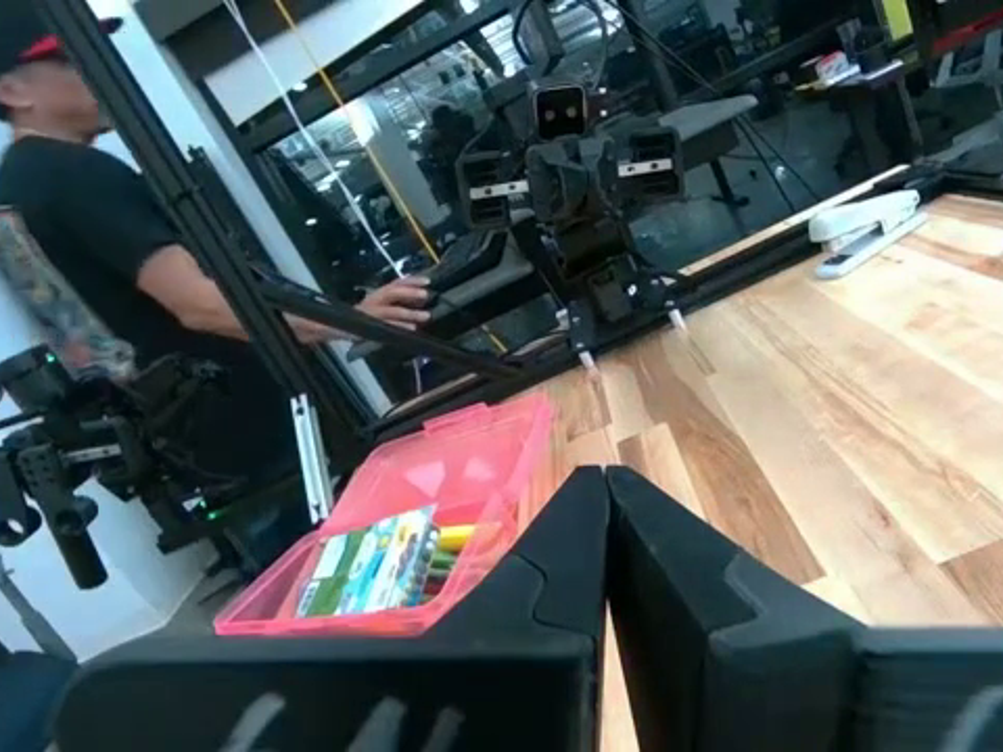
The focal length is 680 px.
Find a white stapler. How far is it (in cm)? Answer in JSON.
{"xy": [855, 228], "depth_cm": 65.6}
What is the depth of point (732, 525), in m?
0.398
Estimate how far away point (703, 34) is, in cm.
340.9
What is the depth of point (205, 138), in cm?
347.5
